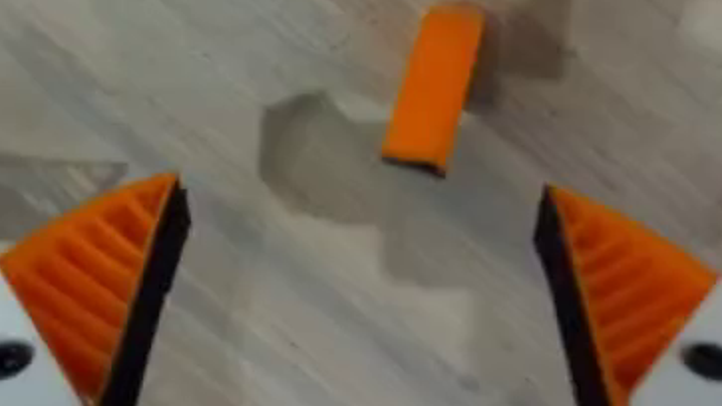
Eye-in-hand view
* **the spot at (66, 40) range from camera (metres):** 0.313
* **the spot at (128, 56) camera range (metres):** 0.310
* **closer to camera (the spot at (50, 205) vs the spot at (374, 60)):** spot at (374, 60)
